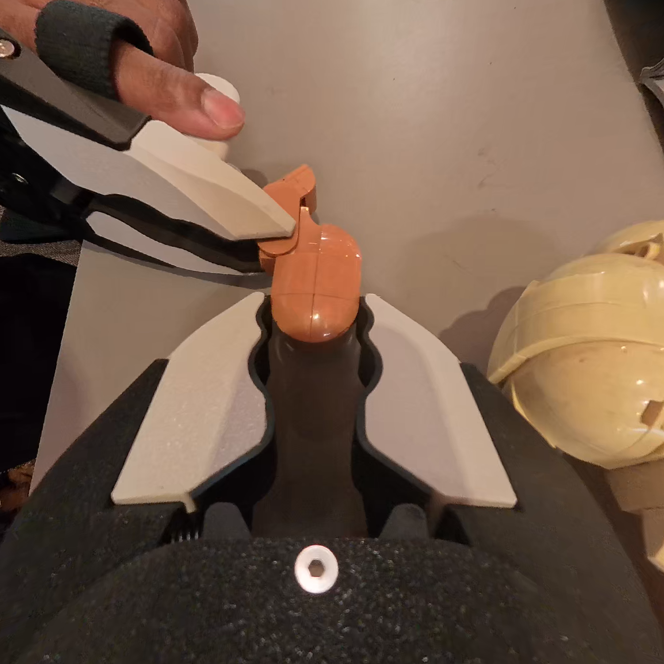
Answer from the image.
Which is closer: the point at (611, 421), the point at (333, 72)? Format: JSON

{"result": "point at (611, 421)"}

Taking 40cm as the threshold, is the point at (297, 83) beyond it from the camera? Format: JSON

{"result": false}

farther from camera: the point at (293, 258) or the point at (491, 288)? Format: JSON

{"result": "point at (491, 288)"}

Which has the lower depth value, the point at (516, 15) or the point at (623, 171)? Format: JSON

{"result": "point at (623, 171)"}

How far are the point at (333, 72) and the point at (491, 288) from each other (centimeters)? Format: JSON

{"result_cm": 17}

